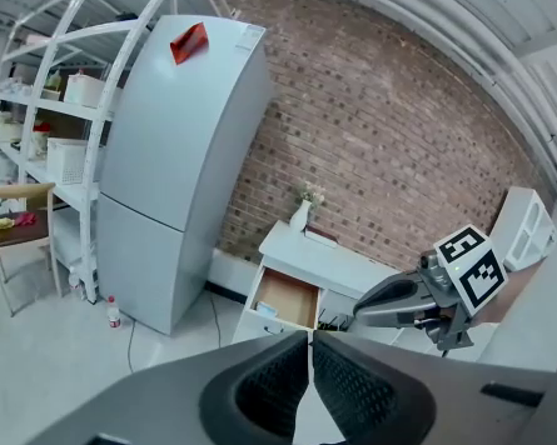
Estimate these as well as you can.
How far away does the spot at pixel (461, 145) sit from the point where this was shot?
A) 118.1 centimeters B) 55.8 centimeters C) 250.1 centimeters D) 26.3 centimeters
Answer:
A
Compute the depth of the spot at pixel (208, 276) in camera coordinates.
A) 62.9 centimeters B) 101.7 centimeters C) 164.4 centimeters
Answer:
C
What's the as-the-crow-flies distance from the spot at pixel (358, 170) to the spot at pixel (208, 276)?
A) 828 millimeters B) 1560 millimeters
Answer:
B
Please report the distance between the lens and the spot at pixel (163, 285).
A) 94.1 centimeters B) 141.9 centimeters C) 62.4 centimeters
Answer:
A
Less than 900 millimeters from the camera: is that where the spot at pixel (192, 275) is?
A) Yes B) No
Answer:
B
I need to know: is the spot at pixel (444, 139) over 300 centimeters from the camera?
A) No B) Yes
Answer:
A
